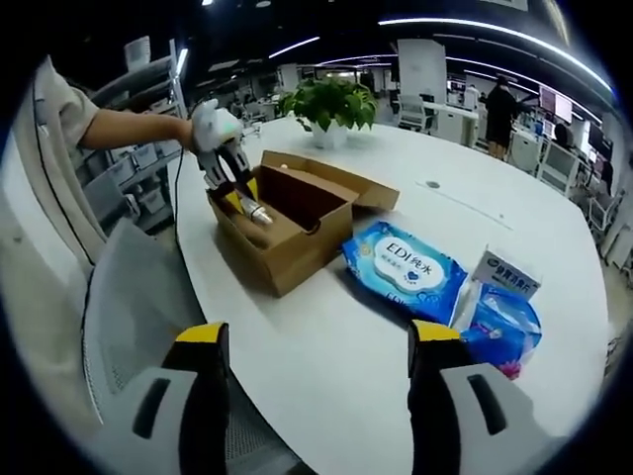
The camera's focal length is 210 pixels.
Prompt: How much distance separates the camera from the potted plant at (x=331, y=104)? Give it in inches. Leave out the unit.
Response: 25.0

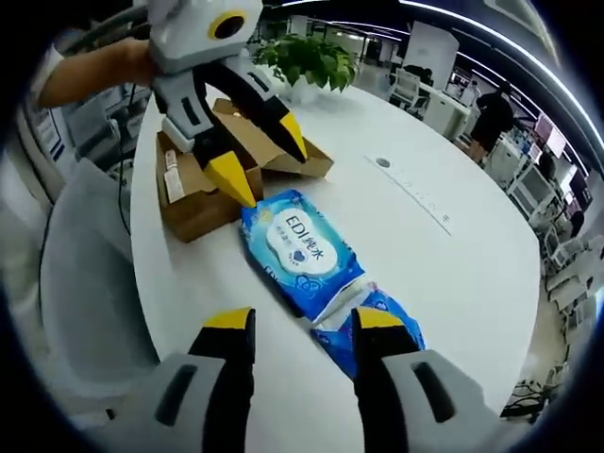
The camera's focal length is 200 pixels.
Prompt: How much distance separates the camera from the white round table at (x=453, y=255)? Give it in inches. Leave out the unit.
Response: 12.5

